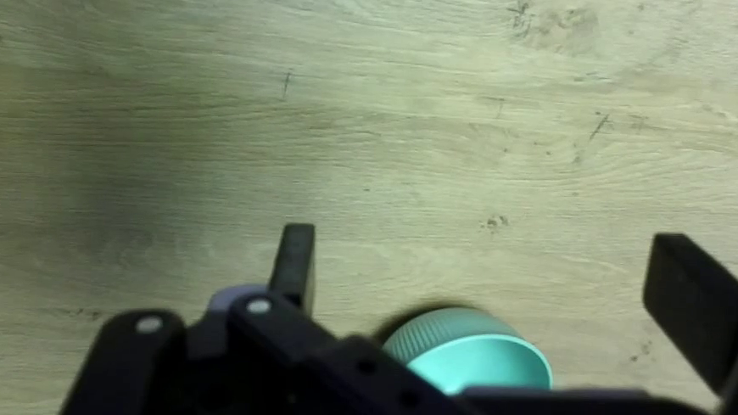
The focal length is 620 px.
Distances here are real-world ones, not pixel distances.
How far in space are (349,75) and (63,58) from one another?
0.17 meters

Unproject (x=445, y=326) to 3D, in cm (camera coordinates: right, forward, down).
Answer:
(6.0, 49.2, 9.3)

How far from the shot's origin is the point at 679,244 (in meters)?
0.15

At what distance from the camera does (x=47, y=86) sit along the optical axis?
0.36m

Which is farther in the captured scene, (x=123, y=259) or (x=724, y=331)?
(x=123, y=259)

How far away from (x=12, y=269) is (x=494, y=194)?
13.58 inches

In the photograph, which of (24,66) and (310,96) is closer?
(24,66)

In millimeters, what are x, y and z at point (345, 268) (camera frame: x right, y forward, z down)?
(-18, 481, 47)

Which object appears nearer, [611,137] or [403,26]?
[403,26]

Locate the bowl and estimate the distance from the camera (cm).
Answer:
[444,324], 49.4 cm

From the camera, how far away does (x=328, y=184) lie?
44.1 cm

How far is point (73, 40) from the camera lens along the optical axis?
1.153ft

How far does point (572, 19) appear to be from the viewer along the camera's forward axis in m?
0.43

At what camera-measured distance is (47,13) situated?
34.1 cm

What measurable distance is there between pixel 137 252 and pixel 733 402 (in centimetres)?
39.5

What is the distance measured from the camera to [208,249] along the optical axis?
44.0cm

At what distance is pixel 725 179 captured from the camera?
1.778 ft

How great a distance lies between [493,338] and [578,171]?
147mm
